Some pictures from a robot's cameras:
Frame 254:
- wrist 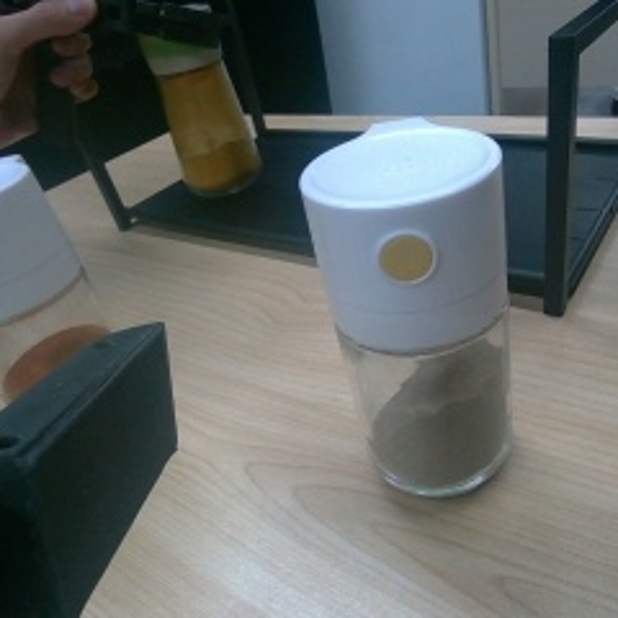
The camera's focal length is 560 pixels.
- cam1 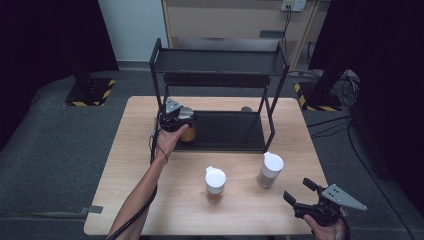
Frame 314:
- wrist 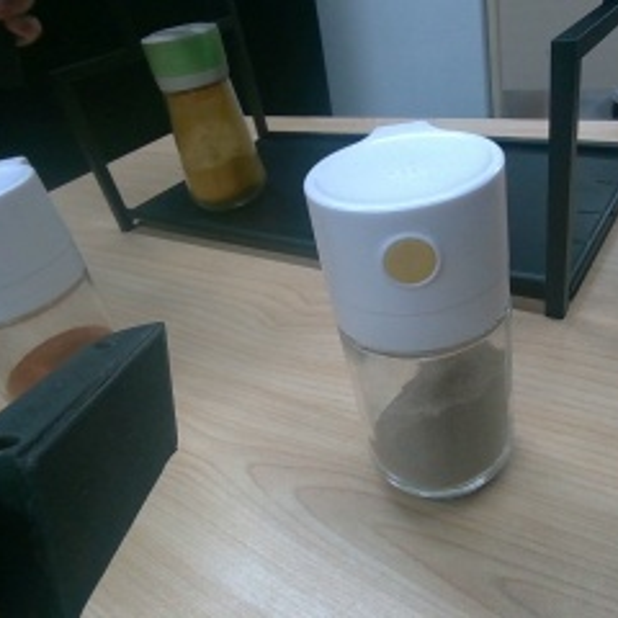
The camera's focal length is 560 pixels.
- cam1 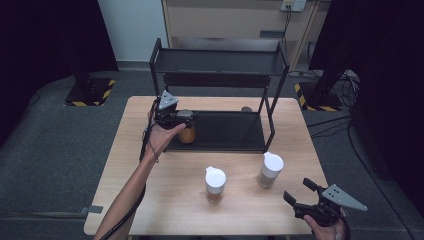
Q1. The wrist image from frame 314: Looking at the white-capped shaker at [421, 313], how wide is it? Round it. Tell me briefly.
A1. About 2 inches, judging by the image.

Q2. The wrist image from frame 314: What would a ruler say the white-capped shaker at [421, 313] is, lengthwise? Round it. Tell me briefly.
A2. Somewhere around 5 inches.

